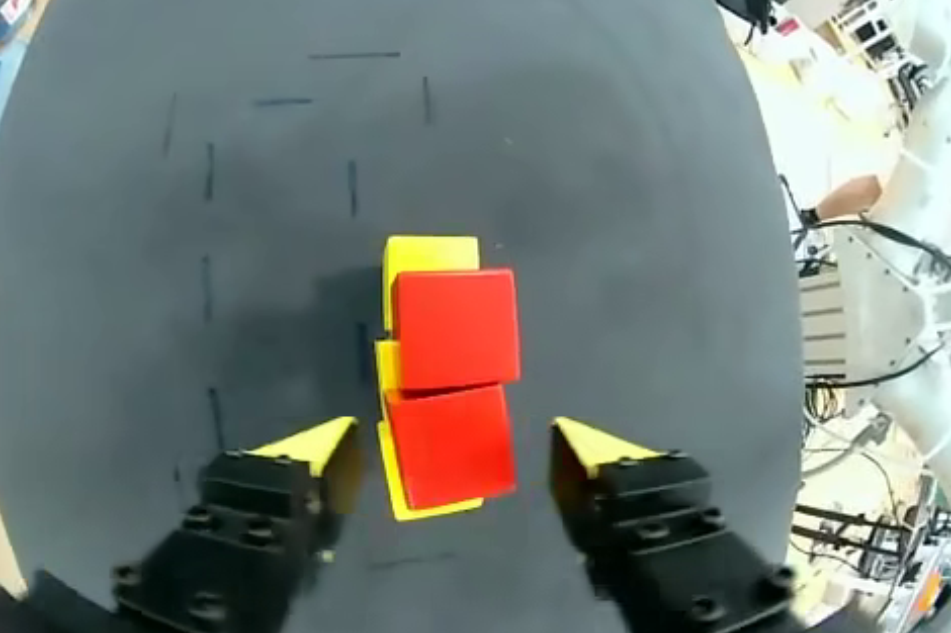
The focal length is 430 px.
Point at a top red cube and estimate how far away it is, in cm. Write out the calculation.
Location: (454, 316)
Edge pixels: (395, 332), (516, 325)
Span in the image = sqrt((516 - 395)^2 + (332 - 325)^2) = 121 px
Actual span: about 3.2 cm
Distance from the camera = focal length * actual span / span in the image = 430 * 3.2 / 121 = 11.4 cm
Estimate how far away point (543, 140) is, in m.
0.26
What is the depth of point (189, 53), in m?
0.22
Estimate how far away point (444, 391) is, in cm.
10.7
